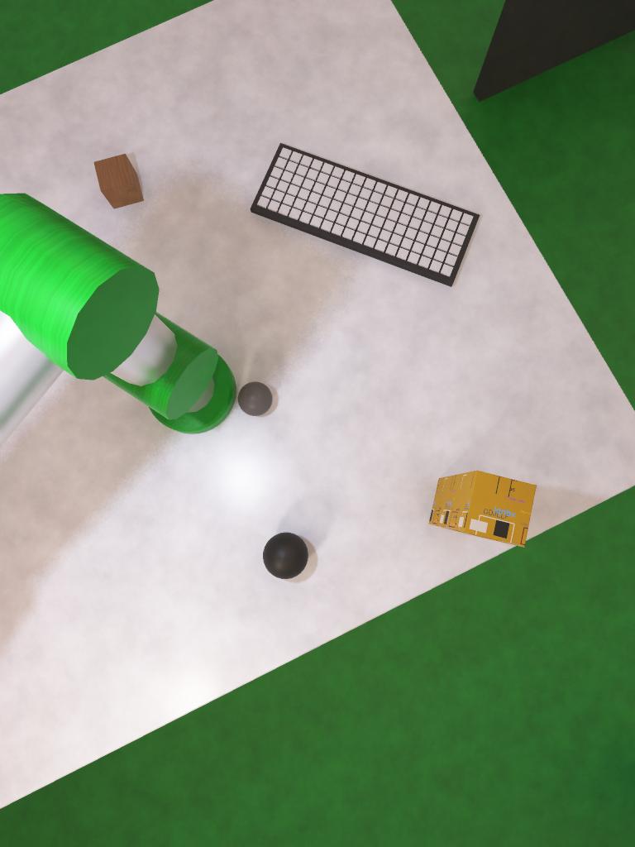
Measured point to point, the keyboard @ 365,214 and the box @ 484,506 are 20.7in apart.
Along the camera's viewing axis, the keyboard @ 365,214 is 34.0in out.
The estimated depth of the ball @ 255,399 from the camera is 31.0in.
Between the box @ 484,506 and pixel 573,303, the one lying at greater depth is pixel 573,303.
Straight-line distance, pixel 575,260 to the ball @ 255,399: 58.0in.
